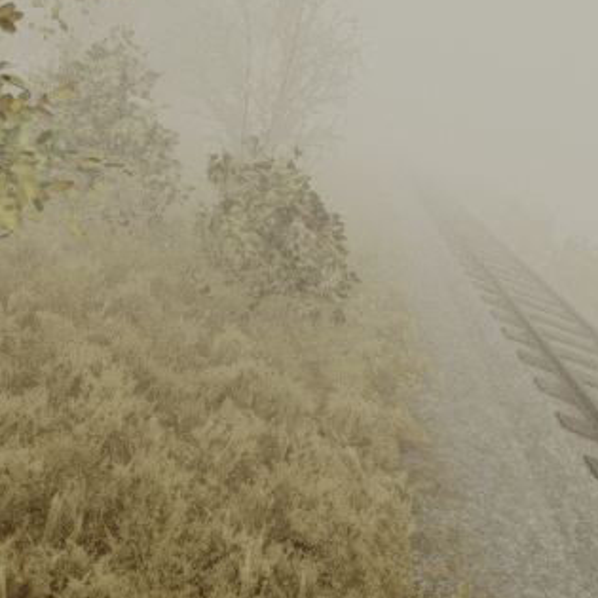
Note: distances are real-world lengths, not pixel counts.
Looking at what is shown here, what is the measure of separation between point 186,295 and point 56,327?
3373 millimetres

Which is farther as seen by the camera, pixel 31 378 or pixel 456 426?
pixel 456 426

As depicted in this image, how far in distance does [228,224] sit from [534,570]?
4.97 meters

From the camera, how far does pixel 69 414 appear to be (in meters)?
5.57

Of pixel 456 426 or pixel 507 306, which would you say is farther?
pixel 507 306

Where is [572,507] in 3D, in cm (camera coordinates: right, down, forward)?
(240, 180, 601)

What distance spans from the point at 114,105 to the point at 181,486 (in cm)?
696

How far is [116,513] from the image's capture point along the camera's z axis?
4.52 metres

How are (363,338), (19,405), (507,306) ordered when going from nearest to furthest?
(19,405)
(363,338)
(507,306)

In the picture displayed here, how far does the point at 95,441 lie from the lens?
16.3 ft

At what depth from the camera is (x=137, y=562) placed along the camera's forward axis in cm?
407

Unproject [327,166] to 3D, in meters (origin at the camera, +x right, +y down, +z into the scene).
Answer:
(1.36, -6.98, 30.85)

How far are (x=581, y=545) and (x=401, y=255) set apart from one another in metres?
9.20

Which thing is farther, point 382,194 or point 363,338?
point 382,194

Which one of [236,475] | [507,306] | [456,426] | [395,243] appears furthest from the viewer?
[395,243]

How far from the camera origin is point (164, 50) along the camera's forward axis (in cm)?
2289

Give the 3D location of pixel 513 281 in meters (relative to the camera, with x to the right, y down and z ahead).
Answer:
(5.00, -0.53, 15.03)

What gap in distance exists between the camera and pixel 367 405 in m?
6.75

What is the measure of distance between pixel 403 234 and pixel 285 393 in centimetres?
1200

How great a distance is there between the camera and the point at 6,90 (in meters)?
19.6

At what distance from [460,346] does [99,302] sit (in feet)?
17.6

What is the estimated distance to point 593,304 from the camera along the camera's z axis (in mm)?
16857

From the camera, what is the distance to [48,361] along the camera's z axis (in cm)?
554
